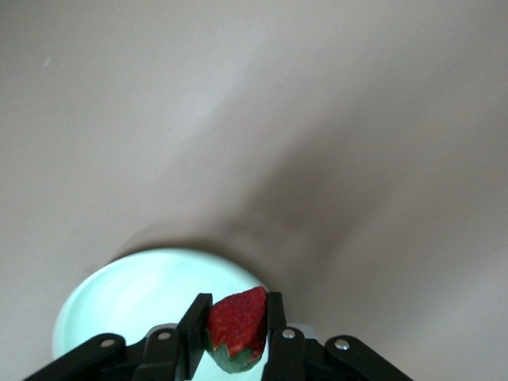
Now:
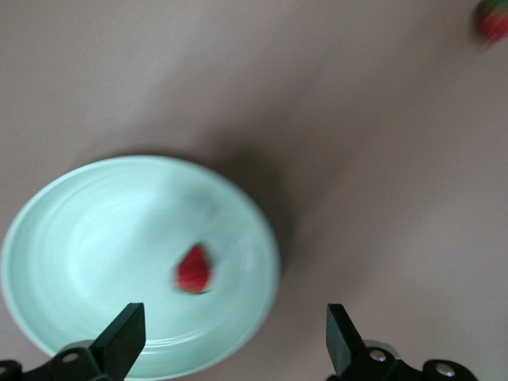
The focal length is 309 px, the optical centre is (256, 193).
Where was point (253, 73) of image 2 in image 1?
[278, 188]
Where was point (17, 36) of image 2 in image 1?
[97, 150]
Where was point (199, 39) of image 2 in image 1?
[235, 159]
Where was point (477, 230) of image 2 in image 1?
[486, 343]
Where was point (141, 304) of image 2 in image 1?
on the gripper
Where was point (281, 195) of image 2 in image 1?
[293, 289]
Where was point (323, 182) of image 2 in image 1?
[332, 282]
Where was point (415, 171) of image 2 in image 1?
[422, 281]
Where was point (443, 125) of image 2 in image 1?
[452, 243]
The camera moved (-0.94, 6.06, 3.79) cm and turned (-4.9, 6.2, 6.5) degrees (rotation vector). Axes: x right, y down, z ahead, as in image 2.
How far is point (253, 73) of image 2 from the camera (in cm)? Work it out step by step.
In image 1: (278, 188)
Lens distortion: small
Corrected for the turn = (278, 188) rotated by (4.9, -6.2, -6.5) degrees = (242, 161)
Parallax in y = 161 - 73 = 88 px
Pixels from centre = 161 - 193 = -32 px
Depth = (focal length × move down - pixels from centre × move ahead) / parallax = (309 × 6.06 - (-32) × 3.79) / 88 = (1872.54 - (-121.28)) / 88 = 1993.82 / 88 = 22.7 cm
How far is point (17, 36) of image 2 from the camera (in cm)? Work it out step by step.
In image 1: (97, 150)
Lens distortion: small
Corrected for the turn = (97, 150) rotated by (4.9, -6.2, -6.5) degrees = (44, 141)
Parallax in y = 141 - 36 = 105 px
Pixels from centre = 141 - 193 = -52 px
Depth = (focal length × move down - pixels from centre × move ahead) / parallax = (309 × 6.06 - (-52) × 3.79) / 105 = (1872.54 - (-197.08)) / 105 = 2069.62 / 105 = 19.7 cm
